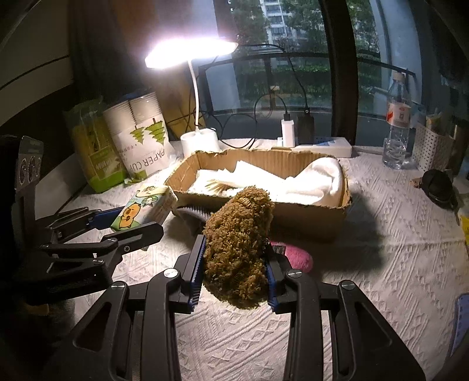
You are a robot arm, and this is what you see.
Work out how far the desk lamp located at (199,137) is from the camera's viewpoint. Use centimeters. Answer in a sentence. Relative to the camera, the desk lamp located at (199,137) sits at a depth of 41.5 cm.
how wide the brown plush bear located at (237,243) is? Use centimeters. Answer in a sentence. In reality, the brown plush bear located at (237,243) is 3.2 cm wide.
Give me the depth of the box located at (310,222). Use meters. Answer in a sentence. The estimated depth of the box located at (310,222) from the camera is 0.192 m.
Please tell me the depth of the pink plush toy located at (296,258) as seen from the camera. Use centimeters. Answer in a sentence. The pink plush toy located at (296,258) lies at roughly 17.1 cm from the camera.
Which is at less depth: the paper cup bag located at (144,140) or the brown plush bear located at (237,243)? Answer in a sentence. In the depth comparison of the paper cup bag located at (144,140) and the brown plush bear located at (237,243), the closer one is the brown plush bear.
